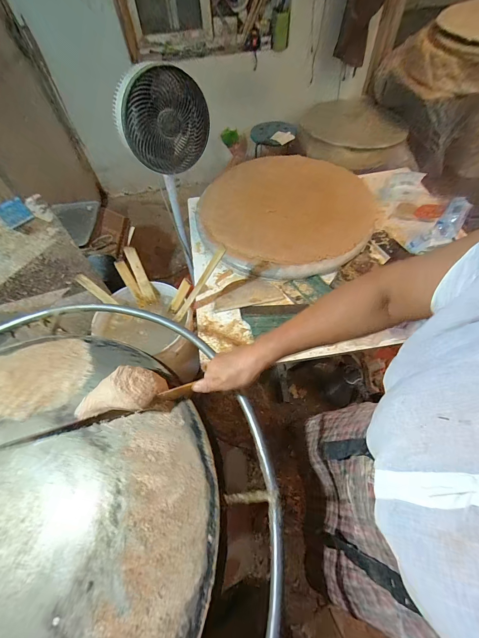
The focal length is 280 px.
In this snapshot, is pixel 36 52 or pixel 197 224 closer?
pixel 197 224

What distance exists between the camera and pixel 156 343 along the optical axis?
849 mm

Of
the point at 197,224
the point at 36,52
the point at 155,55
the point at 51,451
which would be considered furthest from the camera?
the point at 155,55

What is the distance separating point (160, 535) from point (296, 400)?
1019 mm

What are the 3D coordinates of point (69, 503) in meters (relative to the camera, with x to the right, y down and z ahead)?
(-0.257, 0.279, 0.428)

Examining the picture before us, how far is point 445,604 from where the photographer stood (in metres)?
0.197

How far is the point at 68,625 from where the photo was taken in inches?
13.95

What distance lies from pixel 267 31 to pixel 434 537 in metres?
2.586

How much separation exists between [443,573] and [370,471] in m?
0.173

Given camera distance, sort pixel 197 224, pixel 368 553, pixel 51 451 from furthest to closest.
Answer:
pixel 197 224 → pixel 51 451 → pixel 368 553

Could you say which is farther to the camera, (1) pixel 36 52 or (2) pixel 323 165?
(1) pixel 36 52

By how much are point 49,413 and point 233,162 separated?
224.9 cm

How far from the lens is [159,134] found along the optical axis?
3.024ft

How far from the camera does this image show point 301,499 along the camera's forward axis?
116.8 cm

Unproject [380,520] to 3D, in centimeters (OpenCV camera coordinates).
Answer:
(13.1, 18.8, 26.3)

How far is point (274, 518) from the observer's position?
427 mm

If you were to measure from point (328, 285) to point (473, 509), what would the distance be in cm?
72.1

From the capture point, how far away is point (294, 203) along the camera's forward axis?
104.5 centimetres

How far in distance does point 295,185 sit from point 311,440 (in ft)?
2.911

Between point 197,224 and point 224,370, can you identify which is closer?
point 224,370

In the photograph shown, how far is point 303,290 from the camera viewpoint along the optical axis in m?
0.874

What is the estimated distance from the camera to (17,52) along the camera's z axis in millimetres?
1581

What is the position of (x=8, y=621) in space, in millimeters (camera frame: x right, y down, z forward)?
(-290, 381, 356)
